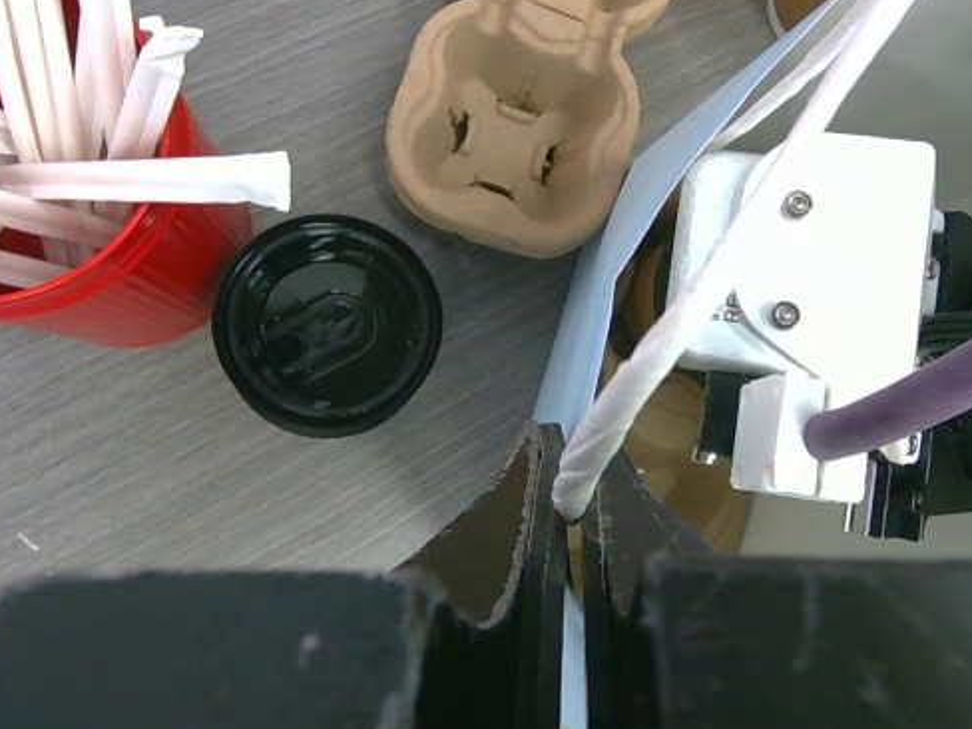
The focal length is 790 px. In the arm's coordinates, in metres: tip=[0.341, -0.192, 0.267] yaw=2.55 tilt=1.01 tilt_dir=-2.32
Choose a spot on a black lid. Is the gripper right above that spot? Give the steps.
Black lid: pixel (327, 309)
Where the gripper would land: (452, 438)
Error right in the picture ≈ -0.058 m
Error up in the picture ≈ 0.054 m
Picture right, in the arm's axes = (cos(yaw), sin(yaw)) = (cos(2.55), sin(2.55)) = (-0.830, 0.558)
Picture up, in the arm's axes = (-sin(yaw), cos(yaw)) = (-0.558, -0.830)
Move = error right * picture right + error up * picture up = -0.058 * (-0.830, 0.558) + 0.054 * (-0.558, -0.830) = (0.018, -0.077) m
Goal = tip + move = (0.341, -0.192) + (0.018, -0.077) = (0.359, -0.269) m
Distance to move = sqrt(0.018^2 + (-0.077)^2) = 0.079 m
Lined up (within 0.02 m)? 0.079 >= 0.02, so no
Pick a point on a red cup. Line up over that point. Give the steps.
Red cup: pixel (144, 291)
Where the gripper would land: (452, 438)
Error right in the picture ≈ -0.114 m
Error up in the picture ≈ 0.050 m
Picture right, in the arm's axes = (cos(yaw), sin(yaw)) = (cos(2.55), sin(2.55)) = (-0.830, 0.558)
Picture up, in the arm's axes = (-sin(yaw), cos(yaw)) = (-0.558, -0.830)
Move = error right * picture right + error up * picture up = -0.114 * (-0.830, 0.558) + 0.050 * (-0.558, -0.830) = (0.067, -0.105) m
Goal = tip + move = (0.341, -0.192) + (0.067, -0.105) = (0.408, -0.297) m
Distance to move = sqrt(0.067^2 + (-0.105)^2) = 0.125 m
Lined up already (within 0.02 m)? 0.125 >= 0.02, so no
